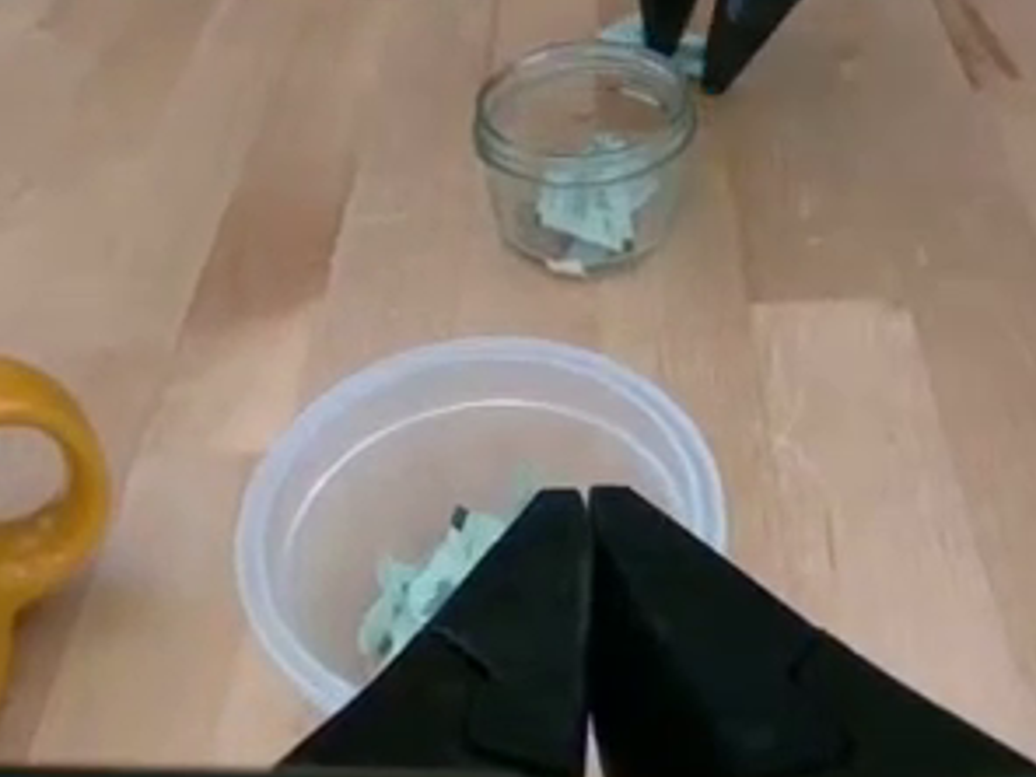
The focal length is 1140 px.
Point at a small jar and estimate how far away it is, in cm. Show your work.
Location: (586, 110)
Edge pixels: (586, 43), (586, 274)
Size in pixels = 274 - 43 = 231 px
Actual size ≈ 8.0 cm
Depth = focal length · actual size / size in pixels = 1140 · 8.0 / 231 = 39.5 cm
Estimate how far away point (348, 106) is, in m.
0.48
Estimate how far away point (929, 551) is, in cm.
28.6
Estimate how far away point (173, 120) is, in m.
0.49
